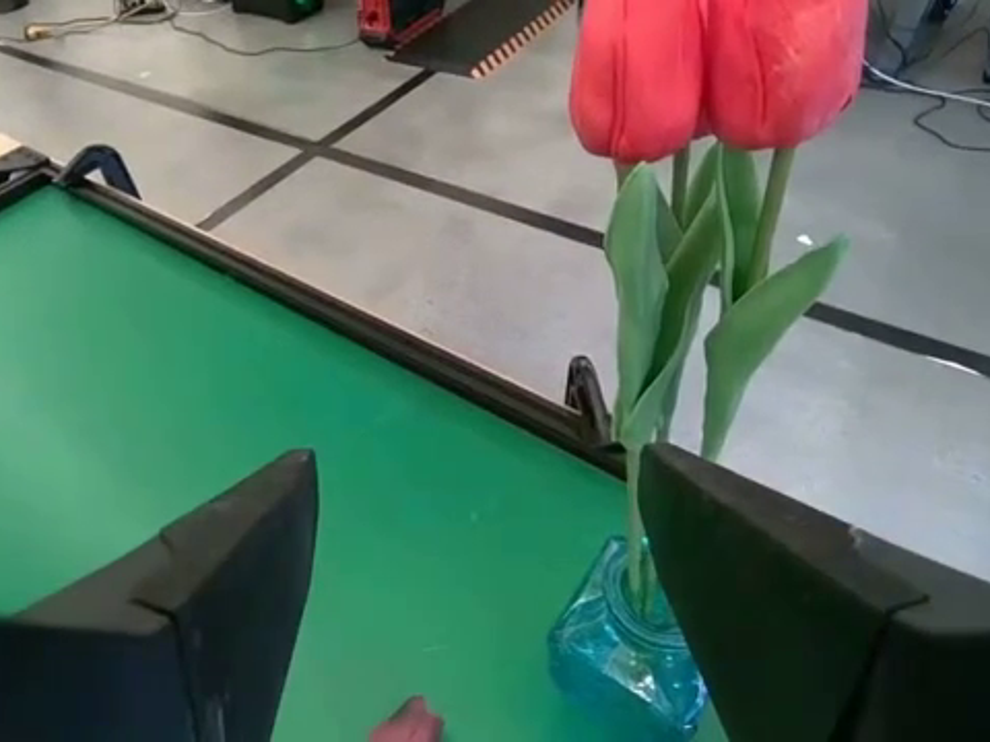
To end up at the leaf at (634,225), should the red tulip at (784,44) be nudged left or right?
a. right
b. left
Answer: b.
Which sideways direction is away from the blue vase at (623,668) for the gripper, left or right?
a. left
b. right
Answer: a.
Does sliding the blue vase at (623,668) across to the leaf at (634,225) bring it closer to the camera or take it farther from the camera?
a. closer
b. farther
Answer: a.
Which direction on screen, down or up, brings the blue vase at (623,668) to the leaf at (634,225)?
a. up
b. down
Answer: a.
